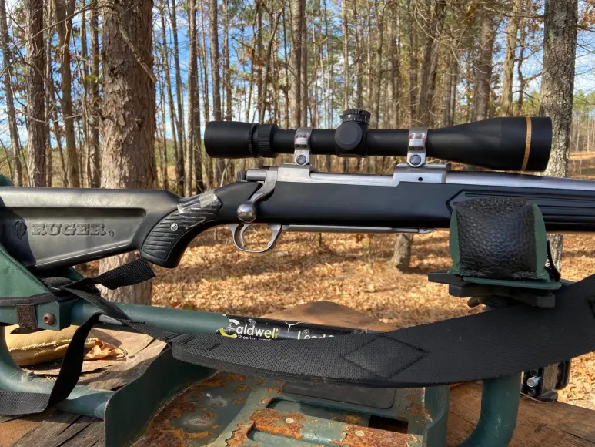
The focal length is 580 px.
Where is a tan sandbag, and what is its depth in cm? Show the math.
Pixel: (53, 347)
Opposite edges: (7, 344), (125, 353)
Apparent size = √((125 - 7)² + (353 - 344)²) = 118 px
True size ≈ 13.2 cm
Depth = focal length × true size / apparent size = 580 × 13.2 / 118 = 64.9 cm
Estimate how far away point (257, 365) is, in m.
0.42
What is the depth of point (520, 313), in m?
0.41
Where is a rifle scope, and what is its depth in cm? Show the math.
Pixel: (392, 142)
Opposite edges: (205, 136), (549, 142)
Apparent size = √((549 - 205)² + (142 - 136)²) = 344 px
True size ≈ 31.5 cm
Depth = focal length × true size / apparent size = 580 × 31.5 / 344 = 53.1 cm
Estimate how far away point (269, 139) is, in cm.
56.0
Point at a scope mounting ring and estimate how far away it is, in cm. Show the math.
Pixel: (417, 146)
Opposite edges: (415, 166), (419, 127)
Apparent size = √((419 - 415)² + (166 - 127)²) = 39 px
True size ≈ 3.6 cm
Depth = focal length × true size / apparent size = 580 × 3.6 / 39 = 53.5 cm
